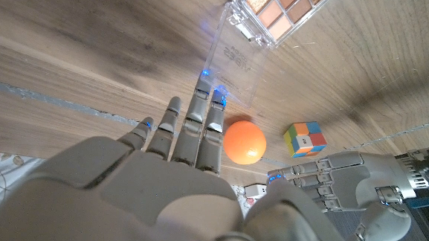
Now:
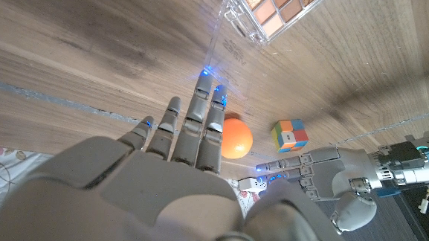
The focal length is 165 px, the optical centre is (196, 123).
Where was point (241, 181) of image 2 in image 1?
[247, 187]
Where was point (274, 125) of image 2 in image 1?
[288, 128]
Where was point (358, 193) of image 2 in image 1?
[388, 203]
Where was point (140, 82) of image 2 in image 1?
[146, 80]
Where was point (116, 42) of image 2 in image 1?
[119, 33]
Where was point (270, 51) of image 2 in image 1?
[290, 44]
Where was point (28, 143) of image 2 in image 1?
[26, 148]
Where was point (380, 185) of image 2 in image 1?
[413, 195]
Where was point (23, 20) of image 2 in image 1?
[15, 7]
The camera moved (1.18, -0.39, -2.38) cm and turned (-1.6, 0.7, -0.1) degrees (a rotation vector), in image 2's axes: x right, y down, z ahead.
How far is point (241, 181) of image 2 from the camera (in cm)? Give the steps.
In image 1: (247, 187)
Lens distortion: small, but non-square pixels can throw off triangulation
Estimated depth ~ 83.5 cm
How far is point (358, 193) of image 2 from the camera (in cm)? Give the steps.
In image 1: (388, 203)
Lens distortion: small, but non-square pixels can throw off triangulation
Estimated depth ~ 28.2 cm
